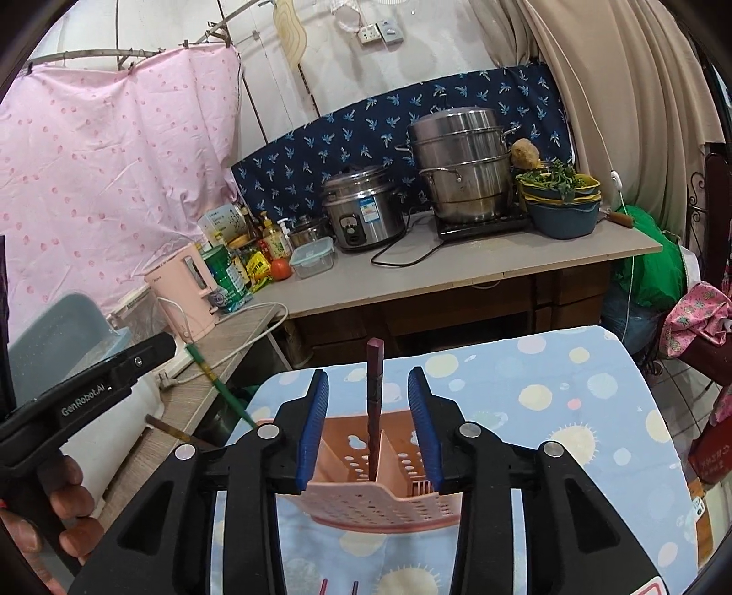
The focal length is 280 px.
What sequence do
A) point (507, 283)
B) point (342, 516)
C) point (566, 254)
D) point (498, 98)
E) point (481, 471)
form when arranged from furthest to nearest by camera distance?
1. point (498, 98)
2. point (507, 283)
3. point (566, 254)
4. point (342, 516)
5. point (481, 471)

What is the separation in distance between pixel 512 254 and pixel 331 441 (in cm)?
59.2

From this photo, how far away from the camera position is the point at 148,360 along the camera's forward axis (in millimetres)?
134

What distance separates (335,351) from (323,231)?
481mm

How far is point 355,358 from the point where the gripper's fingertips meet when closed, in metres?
0.81

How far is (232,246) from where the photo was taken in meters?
1.06

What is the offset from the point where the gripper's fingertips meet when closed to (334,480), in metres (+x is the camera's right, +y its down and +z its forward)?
(-0.035, 0.138, 0.118)

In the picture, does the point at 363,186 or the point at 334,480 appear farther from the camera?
the point at 363,186

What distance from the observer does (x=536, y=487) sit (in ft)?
0.19

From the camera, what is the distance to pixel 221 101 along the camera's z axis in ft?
2.93

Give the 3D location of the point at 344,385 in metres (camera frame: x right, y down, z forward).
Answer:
(-0.040, 0.134, 0.479)

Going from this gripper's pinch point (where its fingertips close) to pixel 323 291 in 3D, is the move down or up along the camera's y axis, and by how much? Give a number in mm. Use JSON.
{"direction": "up", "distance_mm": 81}

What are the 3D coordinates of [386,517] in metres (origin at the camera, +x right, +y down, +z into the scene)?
(0.018, 0.197, 0.213)

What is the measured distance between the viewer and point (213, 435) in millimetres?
584

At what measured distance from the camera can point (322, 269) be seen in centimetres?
89.1

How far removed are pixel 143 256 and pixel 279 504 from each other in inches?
32.76

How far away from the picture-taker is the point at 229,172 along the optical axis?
1.10 meters

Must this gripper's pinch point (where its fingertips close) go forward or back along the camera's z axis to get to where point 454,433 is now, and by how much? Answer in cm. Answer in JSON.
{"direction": "back", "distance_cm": 5.2}

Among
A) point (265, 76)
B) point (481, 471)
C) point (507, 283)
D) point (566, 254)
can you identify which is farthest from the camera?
point (265, 76)

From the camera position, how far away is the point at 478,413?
0.34m

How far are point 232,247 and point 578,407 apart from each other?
3.919ft

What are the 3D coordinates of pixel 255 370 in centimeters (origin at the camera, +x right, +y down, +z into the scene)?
(-33.4, 18.5, 78.0)

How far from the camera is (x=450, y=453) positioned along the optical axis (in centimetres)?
7.1

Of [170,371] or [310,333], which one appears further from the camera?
[310,333]

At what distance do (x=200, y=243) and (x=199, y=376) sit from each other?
2.249 ft

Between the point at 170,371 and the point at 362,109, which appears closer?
the point at 170,371

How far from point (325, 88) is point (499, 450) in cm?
135.3
